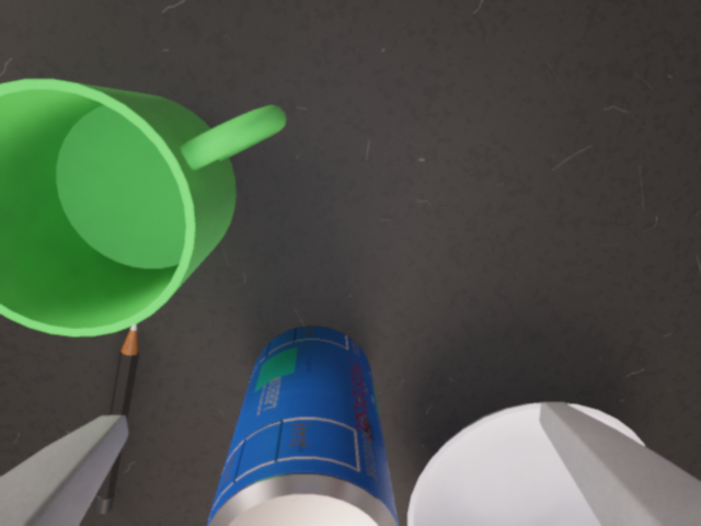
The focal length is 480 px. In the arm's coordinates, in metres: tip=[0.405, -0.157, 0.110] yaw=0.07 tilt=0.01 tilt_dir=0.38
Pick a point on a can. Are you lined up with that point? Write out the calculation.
Can: pixel (308, 439)
Going straight down, the gripper lands at: (331, 264)
Offset right in the picture ≈ -0.009 m
Offset up in the picture ≈ -0.033 m
Picture right, in the arm's axes = (cos(yaw), sin(yaw)) = (cos(0.07), sin(0.07)) = (0.998, 0.070)
Picture up, in the arm's axes = (-sin(yaw), cos(yaw)) = (-0.070, 0.998)
Move = offset right · picture right + offset up · picture up = -0.009 · (0.998, 0.070) + (-0.033) · (-0.070, 0.998) = (-0.007, -0.034) m
Goal = tip + move = (0.405, -0.157) + (-0.007, -0.034) = (0.398, -0.191) m
Length of the move = √((-0.007)² + (-0.034)²) = 0.035 m
Lined up (within 0.02 m)? 0.035 ≥ 0.02, so no
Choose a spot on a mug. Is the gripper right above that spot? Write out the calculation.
Mug: pixel (108, 201)
Going straight down, the gripper lands at: (331, 264)
Offset right in the picture ≈ -0.108 m
Offset up in the picture ≈ 0.036 m
Picture right, in the arm's axes = (cos(yaw), sin(yaw)) = (cos(0.07), sin(0.07)) = (0.998, 0.070)
Picture up, in the arm's axes = (-sin(yaw), cos(yaw)) = (-0.070, 0.998)
Move = offset right · picture right + offset up · picture up = -0.108 · (0.998, 0.070) + 0.036 · (-0.070, 0.998) = (-0.110, 0.028) m
Goal = tip + move = (0.405, -0.157) + (-0.110, 0.028) = (0.295, -0.129) m
Length of the move = √((-0.110)² + 0.028²) = 0.114 m
Lined up (within 0.02 m)? 0.114 ≥ 0.02, so no
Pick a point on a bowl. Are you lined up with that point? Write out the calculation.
Bowl: pixel (503, 476)
Going straight down, the gripper lands at: (331, 264)
Offset right in the picture ≈ 0.102 m
Offset up in the picture ≈ -0.135 m
Picture right, in the arm's axes = (cos(yaw), sin(yaw)) = (cos(0.07), sin(0.07)) = (0.998, 0.070)
Picture up, in the arm's axes = (-sin(yaw), cos(yaw)) = (-0.070, 0.998)
Move = offset right · picture right + offset up · picture up = 0.102 · (0.998, 0.070) + (-0.135) · (-0.070, 0.998) = (0.111, -0.128) m
Goal = tip + move = (0.405, -0.157) + (0.111, -0.128) = (0.516, -0.285) m
Length of the move = √(0.111² + (-0.128)²) = 0.169 m
Lined up (within 0.02 m)? 0.169 ≥ 0.02, so no
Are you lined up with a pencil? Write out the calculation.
Pencil: pixel (119, 408)
Going straight down, the gripper lands at: (331, 264)
Offset right in the picture ≈ -0.116 m
Offset up in the picture ≈ -0.076 m
Picture right, in the arm's axes = (cos(yaw), sin(yaw)) = (cos(0.07), sin(0.07)) = (0.998, 0.070)
Picture up, in the arm's axes = (-sin(yaw), cos(yaw)) = (-0.070, 0.998)
Move = offset right · picture right + offset up · picture up = -0.116 · (0.998, 0.070) + (-0.076) · (-0.070, 0.998) = (-0.110, -0.084) m
Goal = tip + move = (0.405, -0.157) + (-0.110, -0.084) = (0.295, -0.241) m
Length of the move = √((-0.110)² + (-0.084)²) = 0.138 m
Lined up (within 0.02 m)? 0.138 ≥ 0.02, so no
